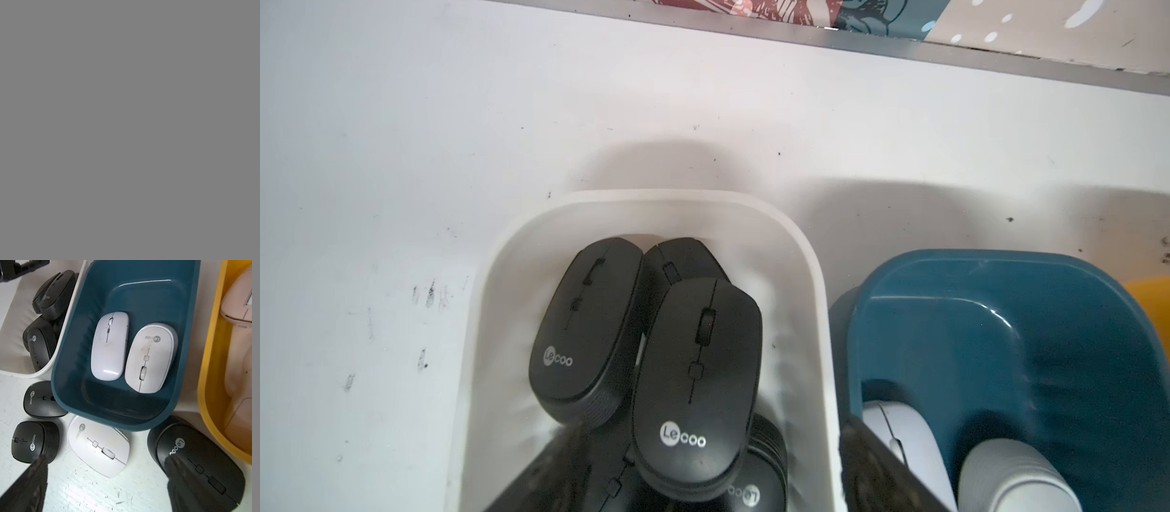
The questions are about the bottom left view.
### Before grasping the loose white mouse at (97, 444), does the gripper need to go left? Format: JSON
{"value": true}

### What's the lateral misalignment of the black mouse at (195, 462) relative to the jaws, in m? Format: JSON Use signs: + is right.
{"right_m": 0.088}

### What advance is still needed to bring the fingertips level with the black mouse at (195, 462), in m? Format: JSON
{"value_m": 0.046}

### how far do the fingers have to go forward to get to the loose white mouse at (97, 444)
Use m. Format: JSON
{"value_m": 0.084}

